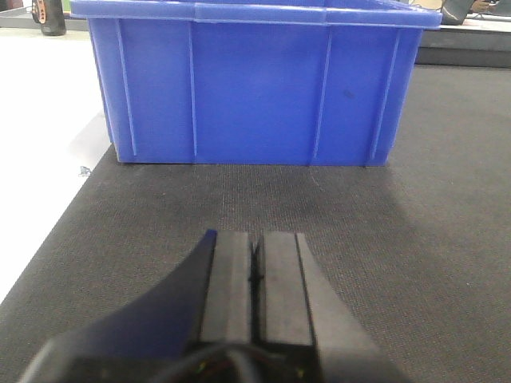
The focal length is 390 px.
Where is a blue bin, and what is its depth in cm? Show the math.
Location: (229, 81)
Edge pixels: (101, 82), (407, 82)
Size in pixels = 407 − 101 = 306 px
Real size ≈ 31.3 cm
Distance = focal length × real size / size in pixels = 390 × 31.3 / 306 = 39.9 cm
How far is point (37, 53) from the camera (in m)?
1.243
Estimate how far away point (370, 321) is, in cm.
25.9
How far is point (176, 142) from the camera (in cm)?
43.3
